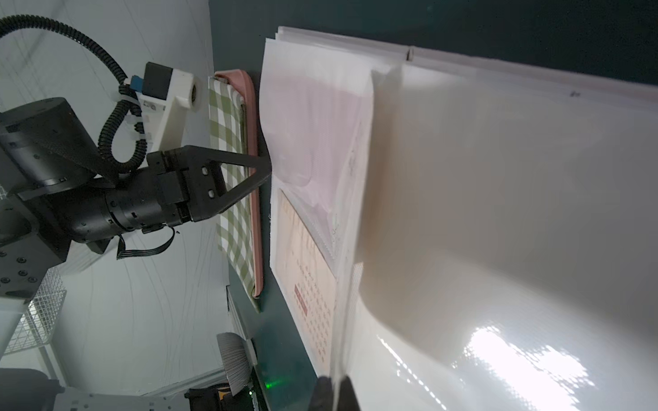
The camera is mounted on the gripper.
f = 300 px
depth gap pixel x=260, y=289 vs pixel x=656, y=77 - 35.9 centimeters
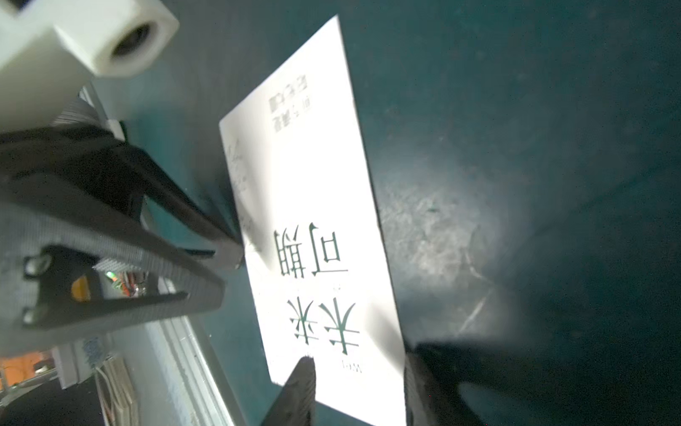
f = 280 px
depth gap pixel x=343, y=296 vs pixel x=471, y=16 - 4.5 centimeters
